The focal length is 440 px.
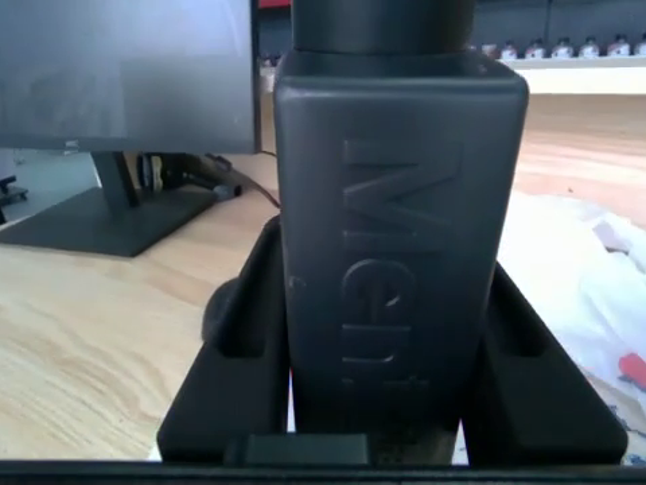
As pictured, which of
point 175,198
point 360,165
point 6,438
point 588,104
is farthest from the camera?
point 175,198

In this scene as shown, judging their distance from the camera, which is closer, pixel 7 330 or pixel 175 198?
pixel 7 330

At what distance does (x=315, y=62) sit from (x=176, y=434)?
5.9 centimetres

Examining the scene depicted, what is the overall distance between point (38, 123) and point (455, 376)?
0.652 m

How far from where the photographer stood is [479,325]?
75 millimetres

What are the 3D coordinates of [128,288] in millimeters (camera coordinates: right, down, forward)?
(-195, 47, 444)

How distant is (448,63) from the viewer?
0.062 m

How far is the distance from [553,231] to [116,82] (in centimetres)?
50.1

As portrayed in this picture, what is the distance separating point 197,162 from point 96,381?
42.5cm

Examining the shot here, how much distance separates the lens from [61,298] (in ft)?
1.443

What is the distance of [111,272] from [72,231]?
14.1cm

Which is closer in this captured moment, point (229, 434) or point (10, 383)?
point (229, 434)

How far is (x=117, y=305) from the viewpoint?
0.421m

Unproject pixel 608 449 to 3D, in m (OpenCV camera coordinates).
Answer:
(0.042, 0.030, 0.062)

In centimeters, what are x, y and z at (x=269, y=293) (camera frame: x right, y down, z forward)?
(-1.2, 1.1, 9.6)

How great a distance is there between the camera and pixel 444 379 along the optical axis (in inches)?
3.15

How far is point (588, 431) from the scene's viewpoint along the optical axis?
65 mm

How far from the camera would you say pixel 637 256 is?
11.63 inches

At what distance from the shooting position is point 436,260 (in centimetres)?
6.8

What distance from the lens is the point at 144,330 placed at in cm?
38.0

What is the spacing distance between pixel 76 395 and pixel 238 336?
296 mm

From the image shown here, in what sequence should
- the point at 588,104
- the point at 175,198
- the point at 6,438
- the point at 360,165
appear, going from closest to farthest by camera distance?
the point at 360,165, the point at 6,438, the point at 588,104, the point at 175,198

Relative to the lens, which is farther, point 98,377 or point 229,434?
point 98,377
